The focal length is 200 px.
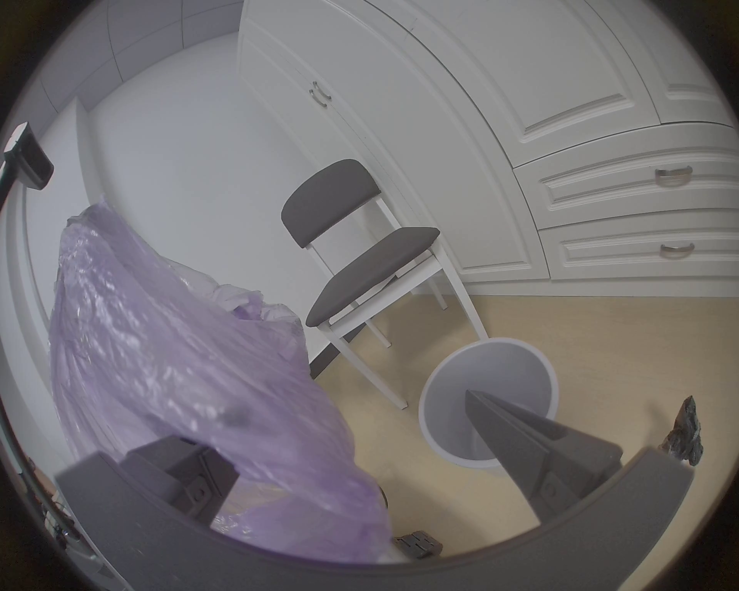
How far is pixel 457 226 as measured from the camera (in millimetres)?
646

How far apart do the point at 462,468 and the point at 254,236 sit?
1.26 m

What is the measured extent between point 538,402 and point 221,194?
1.45 meters

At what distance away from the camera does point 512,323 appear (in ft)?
1.94

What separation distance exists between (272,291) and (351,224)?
24.70 inches

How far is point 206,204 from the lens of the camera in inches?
31.70

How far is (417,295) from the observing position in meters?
1.18

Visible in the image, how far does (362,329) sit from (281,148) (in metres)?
1.23

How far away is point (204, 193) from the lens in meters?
0.79

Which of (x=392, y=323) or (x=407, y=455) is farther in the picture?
(x=392, y=323)

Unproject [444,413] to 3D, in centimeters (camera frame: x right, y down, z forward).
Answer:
(15.2, 23.6, 35.4)

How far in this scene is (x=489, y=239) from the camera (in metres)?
0.59

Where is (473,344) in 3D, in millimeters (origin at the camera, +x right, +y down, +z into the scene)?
(203, 94, 356)

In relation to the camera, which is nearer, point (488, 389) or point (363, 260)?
point (488, 389)

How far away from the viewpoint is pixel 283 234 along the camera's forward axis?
1.03 metres

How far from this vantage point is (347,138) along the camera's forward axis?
65.6cm

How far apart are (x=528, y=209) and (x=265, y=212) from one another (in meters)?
1.16

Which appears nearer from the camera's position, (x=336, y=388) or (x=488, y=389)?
(x=488, y=389)

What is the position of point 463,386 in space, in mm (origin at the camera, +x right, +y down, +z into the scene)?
(206, 196, 386)

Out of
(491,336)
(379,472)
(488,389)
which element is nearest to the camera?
(488,389)

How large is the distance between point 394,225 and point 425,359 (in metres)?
0.54

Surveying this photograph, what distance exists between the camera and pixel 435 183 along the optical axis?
577 millimetres

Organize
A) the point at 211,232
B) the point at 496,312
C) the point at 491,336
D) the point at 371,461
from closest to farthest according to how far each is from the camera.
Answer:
the point at 371,461
the point at 491,336
the point at 496,312
the point at 211,232
